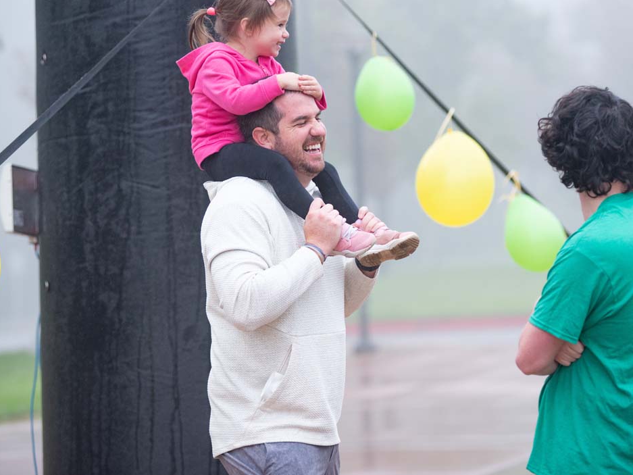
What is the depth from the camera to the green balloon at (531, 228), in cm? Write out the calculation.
Edges: (529, 197), (529, 271)
Real span across the line of sight ~ 36.1 cm
Span in the image = 271 - 197 = 74 px
Focal length ~ 1750 px
Depth = focal length * real span / span in the image = 1750 * 36.1 / 74 = 853.7 cm
